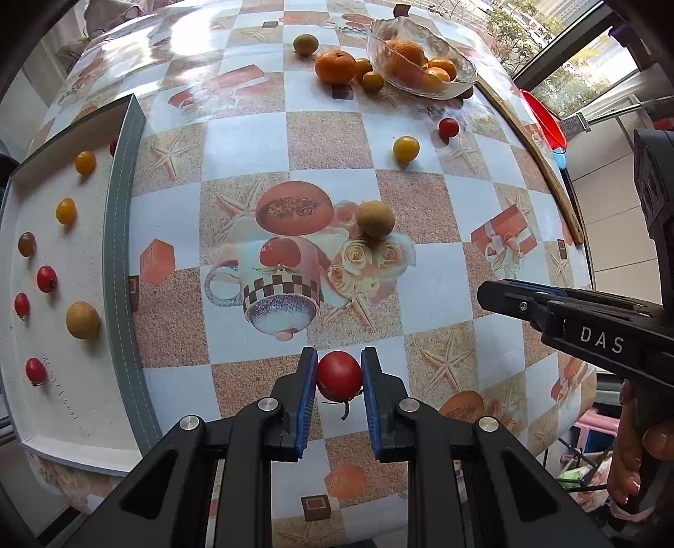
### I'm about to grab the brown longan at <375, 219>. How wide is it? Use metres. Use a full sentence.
The real width of the brown longan at <375, 219> is roughly 0.024 metres.

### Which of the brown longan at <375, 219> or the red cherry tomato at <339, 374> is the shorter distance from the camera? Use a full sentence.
Of the two, the brown longan at <375, 219> and the red cherry tomato at <339, 374>, the one nearest the camera is the red cherry tomato.

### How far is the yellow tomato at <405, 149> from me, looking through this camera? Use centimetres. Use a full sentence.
Measured from the camera, the yellow tomato at <405, 149> is 17.9 centimetres away.

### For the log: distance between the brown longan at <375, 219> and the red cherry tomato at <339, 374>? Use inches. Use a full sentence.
distance from the brown longan at <375, 219> to the red cherry tomato at <339, 374> is roughly 3.9 inches

